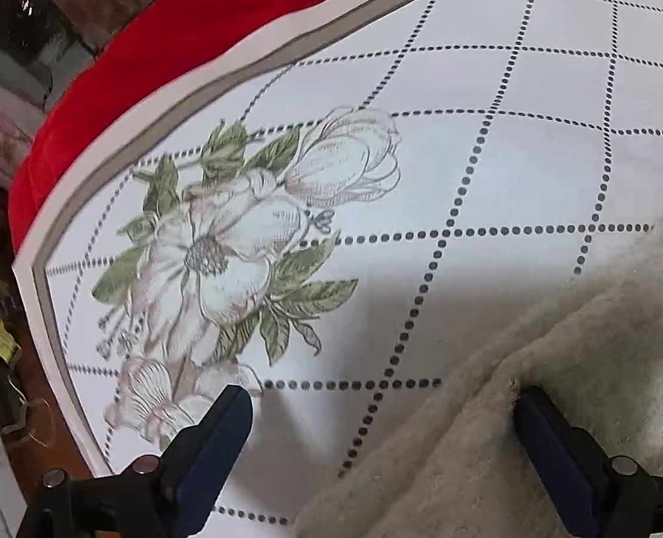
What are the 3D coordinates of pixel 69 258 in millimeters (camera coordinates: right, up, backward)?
(-163, 8, -184)

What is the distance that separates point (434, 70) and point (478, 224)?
81 mm

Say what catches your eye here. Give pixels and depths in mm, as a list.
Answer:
- bedspread (496, 170): 125 mm

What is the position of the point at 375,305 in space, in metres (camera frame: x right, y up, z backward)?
(0.015, -0.013, -0.125)

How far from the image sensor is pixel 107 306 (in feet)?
0.54

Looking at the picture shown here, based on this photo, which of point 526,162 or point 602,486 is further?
point 526,162

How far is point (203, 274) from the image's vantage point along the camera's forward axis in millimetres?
151

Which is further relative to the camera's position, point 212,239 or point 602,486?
point 212,239

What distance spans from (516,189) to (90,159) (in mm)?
239

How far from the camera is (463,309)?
0.12 m

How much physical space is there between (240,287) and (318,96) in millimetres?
94

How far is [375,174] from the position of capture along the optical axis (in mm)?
138

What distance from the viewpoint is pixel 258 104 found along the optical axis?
168mm

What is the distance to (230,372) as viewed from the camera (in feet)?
0.44

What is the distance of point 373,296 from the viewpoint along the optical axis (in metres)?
0.13

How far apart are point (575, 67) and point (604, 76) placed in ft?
0.05

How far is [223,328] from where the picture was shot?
141 millimetres
